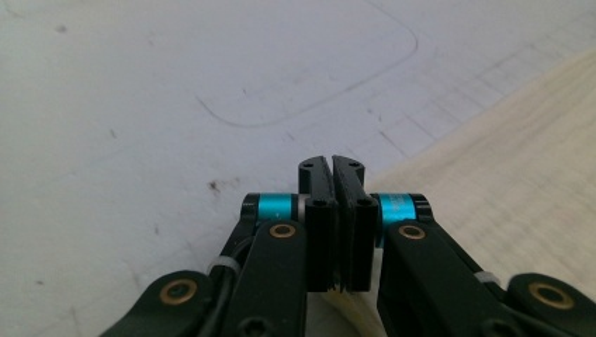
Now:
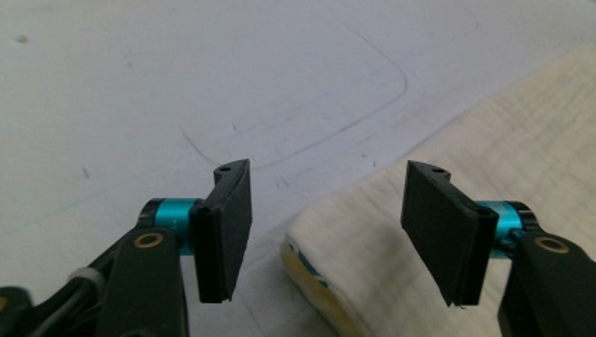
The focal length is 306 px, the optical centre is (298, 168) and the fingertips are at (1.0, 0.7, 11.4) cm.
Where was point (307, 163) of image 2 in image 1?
[312, 119]
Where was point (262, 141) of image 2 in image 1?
[270, 101]
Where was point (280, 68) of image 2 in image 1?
[289, 37]
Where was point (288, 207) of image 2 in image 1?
[293, 158]
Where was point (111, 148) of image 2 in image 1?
[134, 112]
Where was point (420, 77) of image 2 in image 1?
[433, 37]
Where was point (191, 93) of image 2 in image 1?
[205, 63]
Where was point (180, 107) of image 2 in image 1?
[195, 76]
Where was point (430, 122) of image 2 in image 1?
[441, 78]
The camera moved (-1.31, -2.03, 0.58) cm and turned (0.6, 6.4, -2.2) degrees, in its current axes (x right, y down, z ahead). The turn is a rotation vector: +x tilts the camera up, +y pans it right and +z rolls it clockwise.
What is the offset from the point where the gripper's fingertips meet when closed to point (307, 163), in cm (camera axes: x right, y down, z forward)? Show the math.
In image 1: (312, 119)
Lens distortion: small
Corrected for the turn = (312, 119) rotated by (-0.6, -6.4, 2.2) degrees = (280, 122)
Disparity in y = 122 − 163 = -41 px
Pixels from centre = 122 − 168 = -46 px
Depth = (focal length × move down − pixels from centre × move ahead) ÷ disparity = (306 × (-2.03) − (-46) × 0.58) ÷ (-41) = (-621.18 − (-26.68)) ÷ (-41) = -594.5 ÷ (-41) = 14.5 cm
Right of the camera = (x − centre x) × depth ÷ focal length = (307 − 298) × 14.5 ÷ 306 = 0.4 cm
Down from the camera = (y − centre y) × depth ÷ focal length = (163 − 168) × 14.5 ÷ 306 = -0.2 cm
Offset = (right, down, depth) − fingertips = (0.4, -0.2, 14.5) − (1.0, 0.7, 11.4) = (-0.6, -0.9, 3.1) cm
Is that point where the fingertips would close? no
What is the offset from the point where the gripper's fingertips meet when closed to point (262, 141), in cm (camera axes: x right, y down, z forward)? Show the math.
In image 1: (270, 101)
Lens distortion: small
Corrected for the turn = (270, 101) rotated by (-0.6, -6.4, 2.2) degrees = (238, 102)
Disparity in y = 102 − 141 = -39 px
Pixels from centre = 102 − 168 = -66 px
Depth = (focal length × move down − pixels from centre × move ahead) ÷ disparity = (306 × (-2.03) − (-66) × 0.58) ÷ (-39) = (-621.18 − (-38.28)) ÷ (-39) = -582.9 ÷ (-39) = 14.9 cm
Right of the camera = (x − centre x) × depth ÷ focal length = (262 − 298) × 14.9 ÷ 306 = -1.8 cm
Down from the camera = (y − centre y) × depth ÷ focal length = (141 − 168) × 14.9 ÷ 306 = -1.3 cm
Offset = (right, down, depth) − fingertips = (-1.8, -1.3, 14.9) − (1.0, 0.7, 11.4) = (-2.8, -2.0, 3.5) cm
Is that point where the fingertips would close? no
